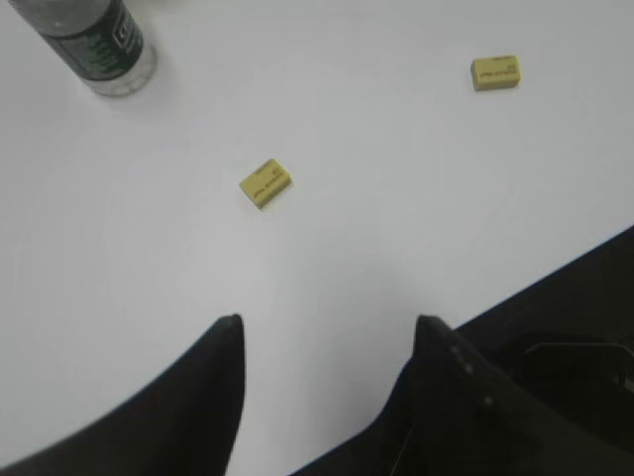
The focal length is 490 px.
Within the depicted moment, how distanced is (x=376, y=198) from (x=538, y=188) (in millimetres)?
114

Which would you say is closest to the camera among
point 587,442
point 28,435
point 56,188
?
point 587,442

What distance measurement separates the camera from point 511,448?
0.07 m

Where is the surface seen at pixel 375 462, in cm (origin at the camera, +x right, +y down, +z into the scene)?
(3.6, 14.9, 30.3)

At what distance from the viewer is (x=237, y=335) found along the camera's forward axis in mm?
108

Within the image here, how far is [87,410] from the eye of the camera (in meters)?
0.32

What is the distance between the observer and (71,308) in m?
0.34

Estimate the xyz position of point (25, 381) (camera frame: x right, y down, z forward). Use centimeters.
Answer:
(-19.2, 10.6, 32.3)

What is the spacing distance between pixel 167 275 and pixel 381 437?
0.18 metres

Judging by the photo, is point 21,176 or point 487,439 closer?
point 487,439

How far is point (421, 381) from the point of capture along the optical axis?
111mm

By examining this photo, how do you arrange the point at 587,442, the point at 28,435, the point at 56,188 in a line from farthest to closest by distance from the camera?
1. the point at 56,188
2. the point at 28,435
3. the point at 587,442

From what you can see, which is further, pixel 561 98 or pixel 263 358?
pixel 561 98

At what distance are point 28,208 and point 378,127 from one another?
0.27 m

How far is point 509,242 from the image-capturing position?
0.34 m

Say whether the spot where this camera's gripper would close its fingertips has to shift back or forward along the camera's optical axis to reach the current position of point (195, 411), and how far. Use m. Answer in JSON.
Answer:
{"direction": "back", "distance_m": 0.039}

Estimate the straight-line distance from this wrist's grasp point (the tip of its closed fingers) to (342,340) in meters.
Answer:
0.21

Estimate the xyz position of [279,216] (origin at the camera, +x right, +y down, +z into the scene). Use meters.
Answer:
(-0.027, -0.002, 0.350)

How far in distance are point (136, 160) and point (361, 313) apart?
20.2cm

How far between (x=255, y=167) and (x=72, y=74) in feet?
0.56

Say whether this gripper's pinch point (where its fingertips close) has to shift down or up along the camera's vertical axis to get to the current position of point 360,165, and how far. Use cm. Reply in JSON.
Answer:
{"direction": "up", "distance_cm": 7.6}

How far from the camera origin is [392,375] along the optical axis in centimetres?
31.5

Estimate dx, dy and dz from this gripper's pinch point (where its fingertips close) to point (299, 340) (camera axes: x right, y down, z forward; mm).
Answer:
(-14, 45, 204)

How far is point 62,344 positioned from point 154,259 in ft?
0.26

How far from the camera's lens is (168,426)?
0.237ft

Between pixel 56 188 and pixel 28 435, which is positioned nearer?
pixel 28 435

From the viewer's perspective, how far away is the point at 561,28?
386 mm
